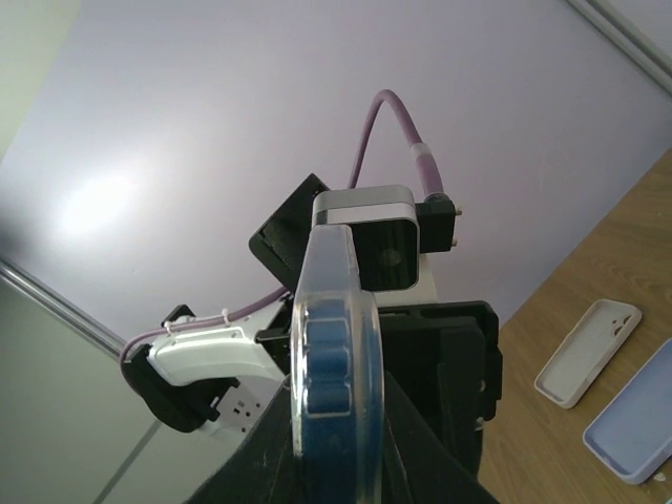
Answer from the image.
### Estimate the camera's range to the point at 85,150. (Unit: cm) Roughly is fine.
77 centimeters or so.

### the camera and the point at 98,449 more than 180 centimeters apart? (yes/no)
no

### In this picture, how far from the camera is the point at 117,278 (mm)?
I'd say 831 millimeters.

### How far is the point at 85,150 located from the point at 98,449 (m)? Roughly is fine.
The distance is about 0.68 meters.

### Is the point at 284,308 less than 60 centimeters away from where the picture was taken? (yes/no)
yes

